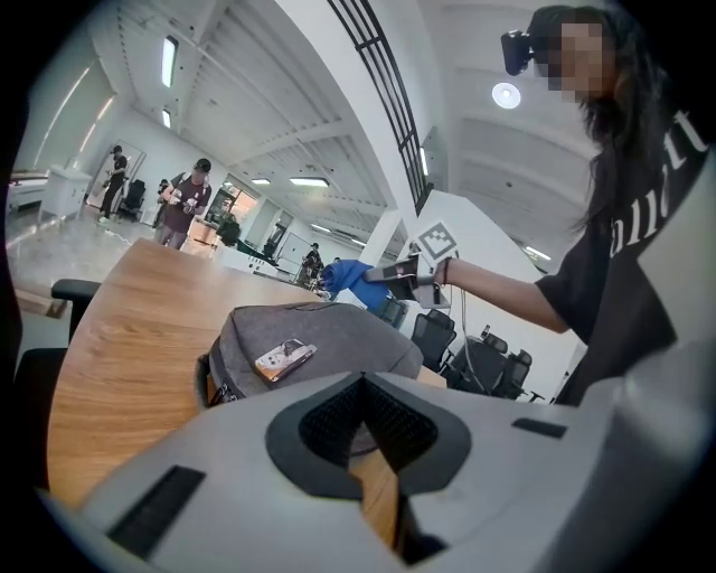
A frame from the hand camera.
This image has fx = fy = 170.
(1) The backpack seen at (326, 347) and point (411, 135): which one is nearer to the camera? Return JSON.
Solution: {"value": "backpack seen at (326, 347)"}
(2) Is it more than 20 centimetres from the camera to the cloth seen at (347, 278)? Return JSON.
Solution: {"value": true}
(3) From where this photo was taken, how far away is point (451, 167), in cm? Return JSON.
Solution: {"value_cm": 335.3}
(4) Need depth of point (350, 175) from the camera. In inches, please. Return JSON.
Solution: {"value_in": 103.5}
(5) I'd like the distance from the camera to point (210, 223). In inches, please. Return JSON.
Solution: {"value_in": 153.6}
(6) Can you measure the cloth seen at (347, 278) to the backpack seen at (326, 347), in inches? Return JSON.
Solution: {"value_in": 6.6}
